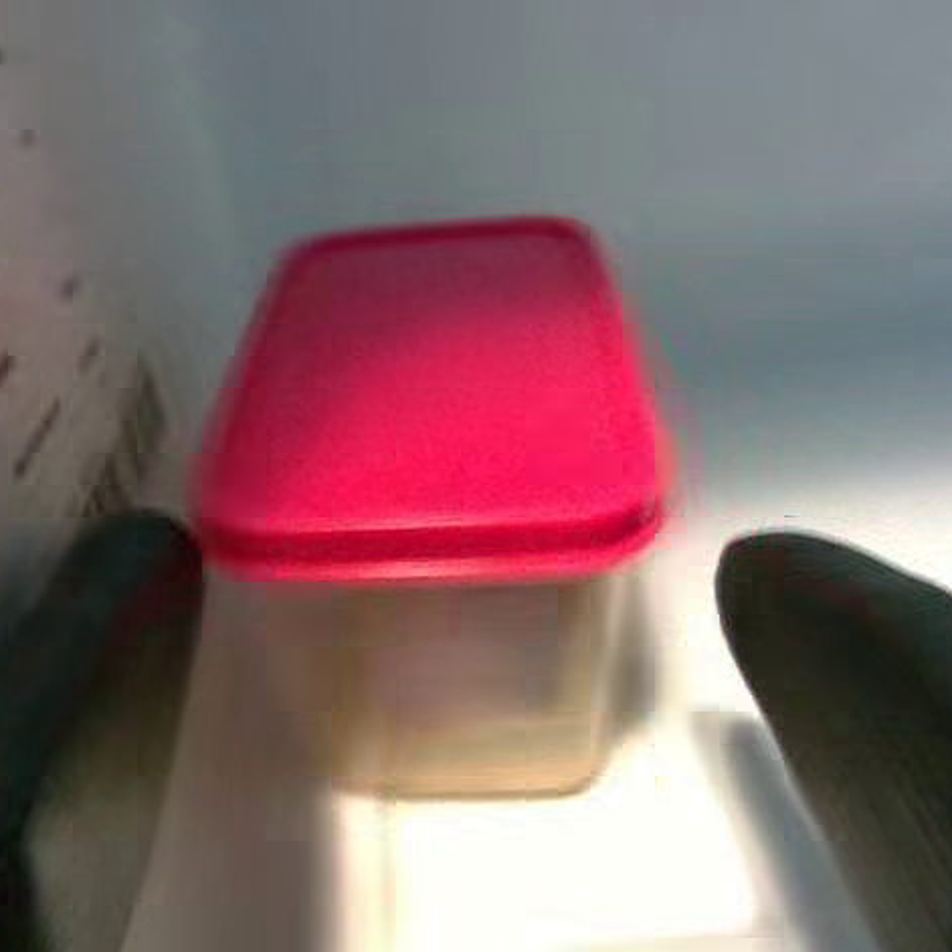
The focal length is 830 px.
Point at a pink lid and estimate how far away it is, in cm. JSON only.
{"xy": [433, 415], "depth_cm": 9.8}
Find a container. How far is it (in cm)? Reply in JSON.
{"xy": [429, 490], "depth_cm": 8.9}
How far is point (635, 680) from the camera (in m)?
0.140
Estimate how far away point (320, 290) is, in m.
0.125
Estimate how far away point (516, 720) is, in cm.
11.2
